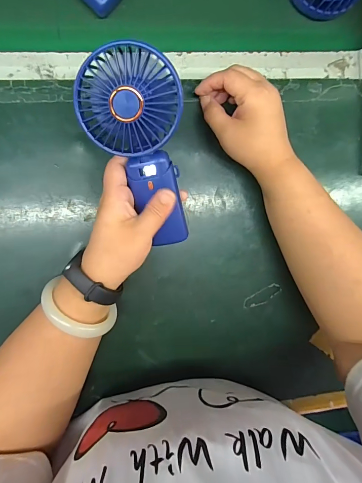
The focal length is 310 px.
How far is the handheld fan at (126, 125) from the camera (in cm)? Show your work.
Opposite edges: (145, 43), (153, 246)
Physical size ≈ 18.0 cm
Apparent size = √((153 - 145)² + (246 - 43)²) = 203 px
Depth = focal length · physical size / apparent size = 310 · 18.0 / 203 = 27.5 cm
